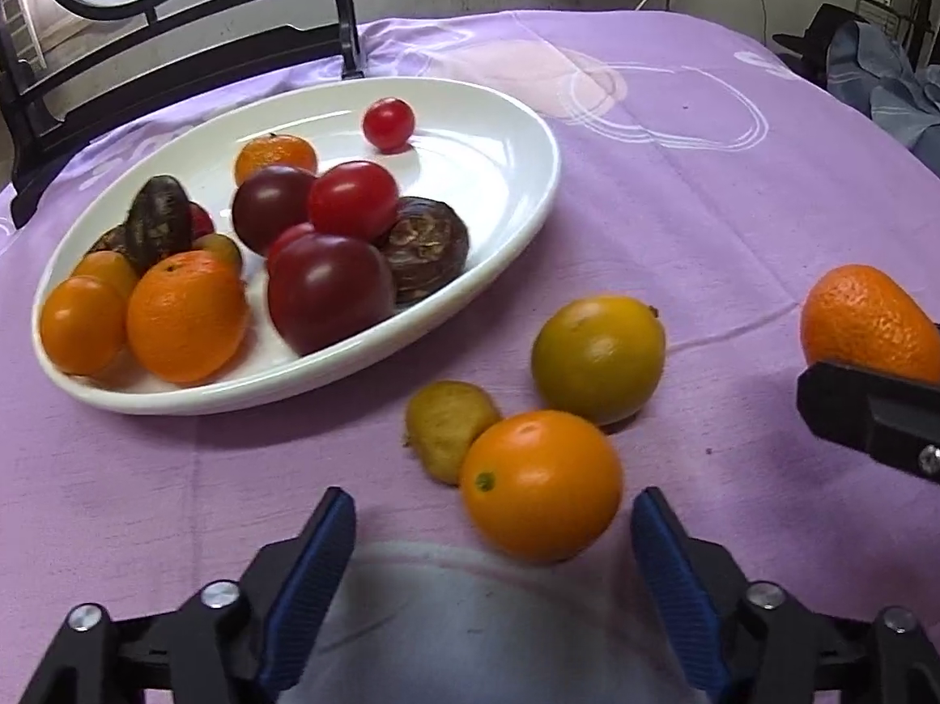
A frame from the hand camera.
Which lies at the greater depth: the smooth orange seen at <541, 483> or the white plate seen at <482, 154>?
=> the white plate
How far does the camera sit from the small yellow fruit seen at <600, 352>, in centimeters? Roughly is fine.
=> 13 cm
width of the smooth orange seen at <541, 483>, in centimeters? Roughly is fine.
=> 4 cm
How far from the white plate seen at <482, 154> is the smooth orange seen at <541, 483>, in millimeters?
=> 189 mm
